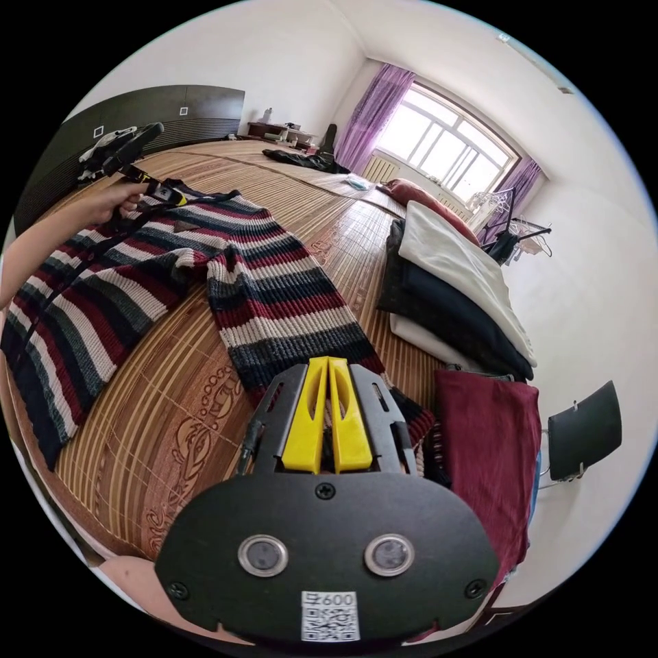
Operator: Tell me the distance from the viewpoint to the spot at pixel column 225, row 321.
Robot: Around 21.7 cm.
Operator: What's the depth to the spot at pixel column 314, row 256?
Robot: Around 35.5 cm.
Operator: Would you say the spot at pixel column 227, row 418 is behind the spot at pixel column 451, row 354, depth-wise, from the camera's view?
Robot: No.
